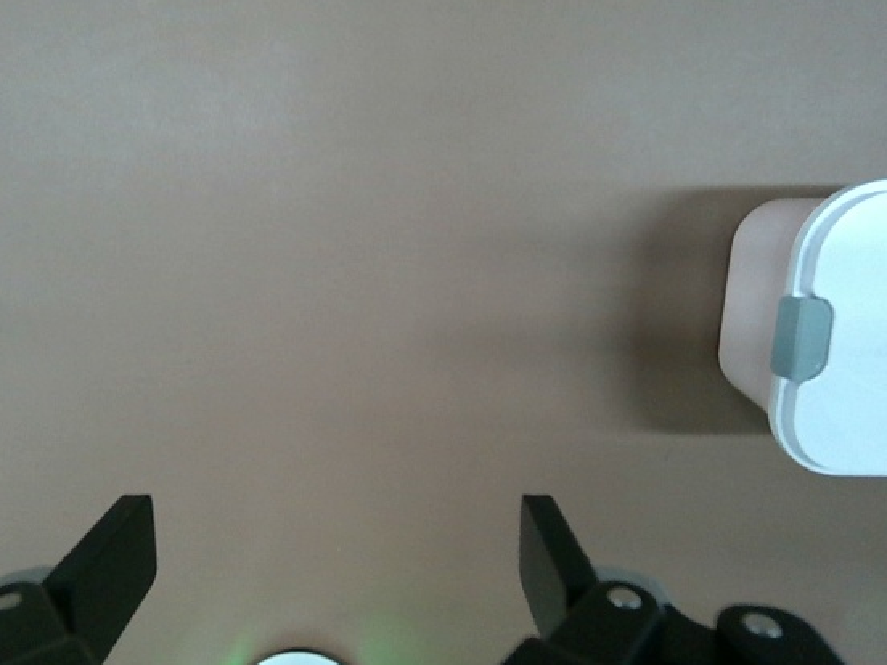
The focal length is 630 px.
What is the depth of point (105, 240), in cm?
62.2
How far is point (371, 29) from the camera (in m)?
0.575
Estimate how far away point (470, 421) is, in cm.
64.6
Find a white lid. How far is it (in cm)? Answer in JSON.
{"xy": [828, 410], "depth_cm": 48.3}
